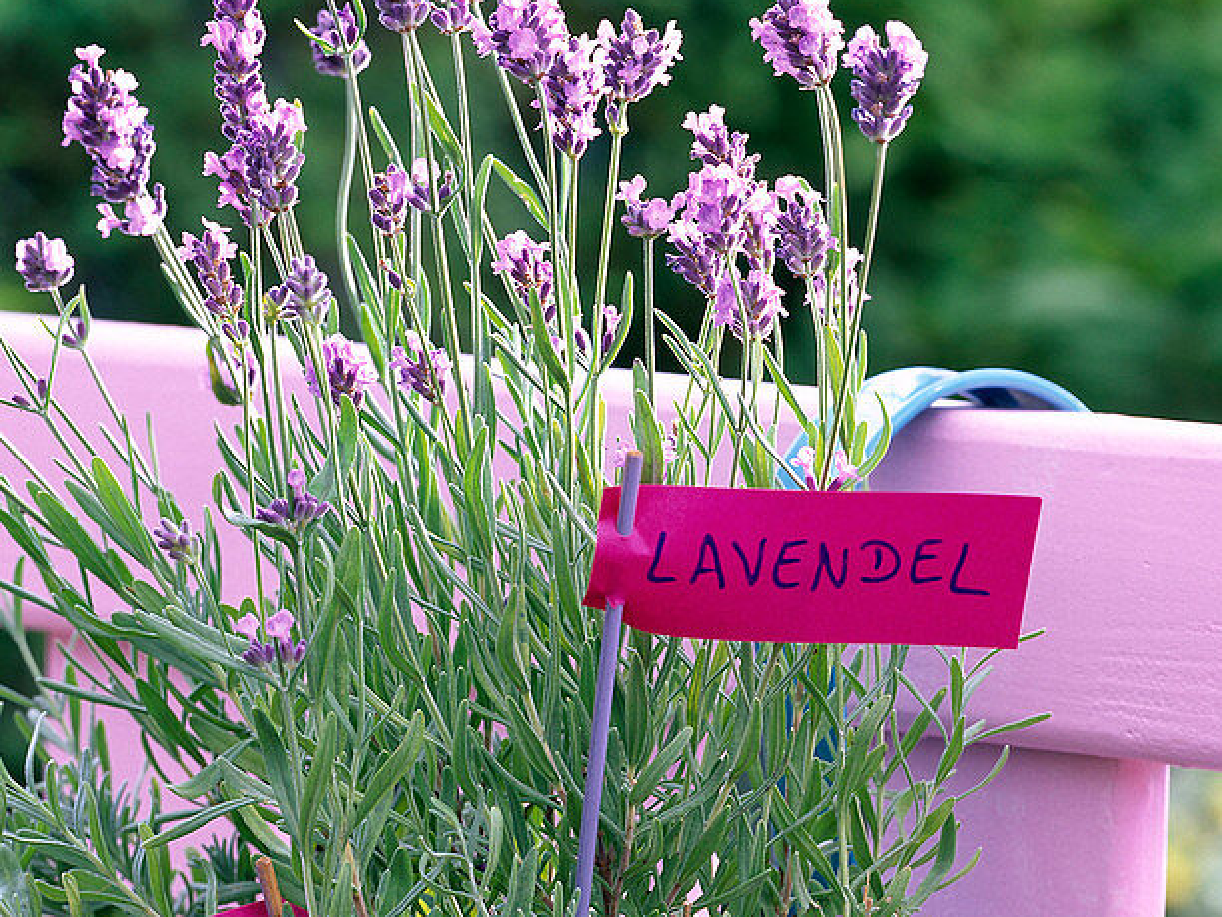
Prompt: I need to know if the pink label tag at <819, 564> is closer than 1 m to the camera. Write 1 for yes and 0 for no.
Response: 1

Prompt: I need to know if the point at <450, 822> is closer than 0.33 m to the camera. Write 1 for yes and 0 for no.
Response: 0

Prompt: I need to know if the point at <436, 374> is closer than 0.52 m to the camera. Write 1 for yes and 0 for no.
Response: 0

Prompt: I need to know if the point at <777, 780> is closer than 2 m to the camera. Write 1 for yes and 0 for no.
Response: 1

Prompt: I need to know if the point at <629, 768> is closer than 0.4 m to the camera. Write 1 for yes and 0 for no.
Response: 0

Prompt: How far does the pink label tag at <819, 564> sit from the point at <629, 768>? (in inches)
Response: About 2.7 in, straight-line.

